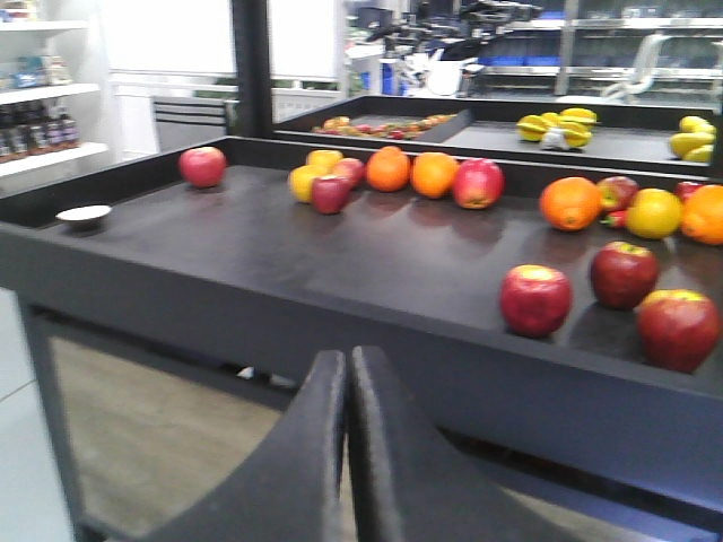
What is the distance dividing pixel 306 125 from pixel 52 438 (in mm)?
1130

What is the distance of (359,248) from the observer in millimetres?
920

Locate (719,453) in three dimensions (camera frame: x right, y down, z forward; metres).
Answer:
(0.301, 0.166, 0.453)

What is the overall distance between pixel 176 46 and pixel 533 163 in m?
1.95

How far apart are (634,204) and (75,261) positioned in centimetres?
86.6

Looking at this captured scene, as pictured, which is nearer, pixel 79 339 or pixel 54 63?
pixel 79 339

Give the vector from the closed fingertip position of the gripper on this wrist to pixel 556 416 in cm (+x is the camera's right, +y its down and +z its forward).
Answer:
(19.0, 12.3, 38.9)

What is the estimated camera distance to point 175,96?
2.59 meters

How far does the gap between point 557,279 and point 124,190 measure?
920mm

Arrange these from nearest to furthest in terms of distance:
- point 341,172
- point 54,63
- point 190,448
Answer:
1. point 190,448
2. point 341,172
3. point 54,63

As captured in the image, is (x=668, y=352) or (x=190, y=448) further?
(x=190, y=448)

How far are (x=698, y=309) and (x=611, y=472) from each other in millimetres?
187

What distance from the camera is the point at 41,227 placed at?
1028 millimetres

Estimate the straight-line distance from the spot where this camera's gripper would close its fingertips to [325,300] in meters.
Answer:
0.48

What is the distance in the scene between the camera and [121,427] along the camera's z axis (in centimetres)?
97.9

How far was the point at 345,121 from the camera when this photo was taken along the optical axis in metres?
1.89

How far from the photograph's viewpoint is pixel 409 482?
7.0cm

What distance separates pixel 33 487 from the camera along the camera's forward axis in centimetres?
137.8

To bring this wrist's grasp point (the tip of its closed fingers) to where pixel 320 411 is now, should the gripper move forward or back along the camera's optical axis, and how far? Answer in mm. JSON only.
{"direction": "back", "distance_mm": 32}

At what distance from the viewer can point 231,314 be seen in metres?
0.66

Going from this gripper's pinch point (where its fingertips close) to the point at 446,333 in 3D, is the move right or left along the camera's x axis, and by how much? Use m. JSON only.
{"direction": "right", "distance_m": 0.096}

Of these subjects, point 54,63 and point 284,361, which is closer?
point 284,361

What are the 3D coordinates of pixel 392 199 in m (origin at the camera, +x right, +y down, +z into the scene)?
(0.098, -0.103, 1.185)

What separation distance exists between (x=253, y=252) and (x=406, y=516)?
2.848 feet

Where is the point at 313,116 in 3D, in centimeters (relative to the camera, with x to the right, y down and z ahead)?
(-10.9, -43.2, 184.6)

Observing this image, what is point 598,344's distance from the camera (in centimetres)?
64.1

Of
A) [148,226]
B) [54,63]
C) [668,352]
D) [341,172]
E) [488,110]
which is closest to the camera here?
[668,352]
